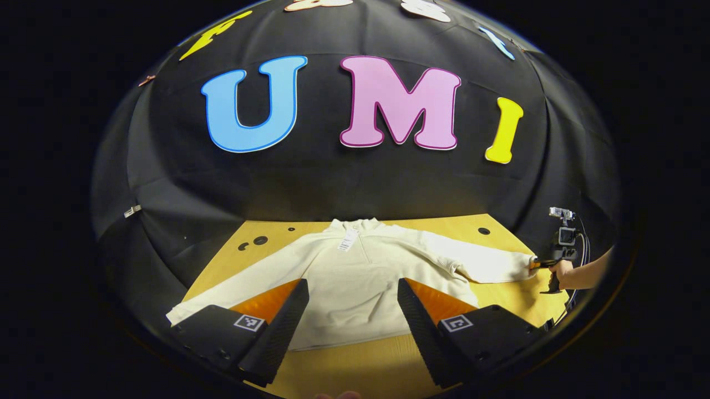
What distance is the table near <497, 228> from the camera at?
0.527 meters.

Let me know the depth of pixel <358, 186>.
0.544 meters.

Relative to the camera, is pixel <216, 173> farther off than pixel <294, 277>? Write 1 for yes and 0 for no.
1

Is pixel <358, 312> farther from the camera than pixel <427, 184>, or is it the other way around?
Pixel <427, 184>.

